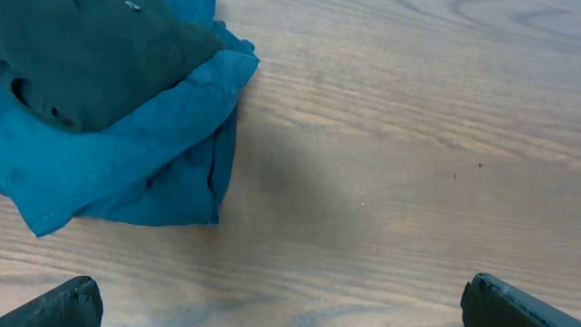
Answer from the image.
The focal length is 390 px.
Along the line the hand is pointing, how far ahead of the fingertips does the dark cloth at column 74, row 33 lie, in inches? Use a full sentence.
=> Measured along the approach axis, the fingertips are short of the dark cloth at column 74, row 33 by 8.5 inches.
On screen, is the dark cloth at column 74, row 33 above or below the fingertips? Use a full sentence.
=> In the camera image, the dark cloth at column 74, row 33 is above the fingertips.
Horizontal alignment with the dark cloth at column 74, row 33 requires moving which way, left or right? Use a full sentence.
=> The lateral correction needed for the dark cloth at column 74, row 33 is to the left.
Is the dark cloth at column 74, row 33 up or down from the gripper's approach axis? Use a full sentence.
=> To aim directly at the dark cloth at column 74, row 33, the end effector must shift, in its own frame, up.
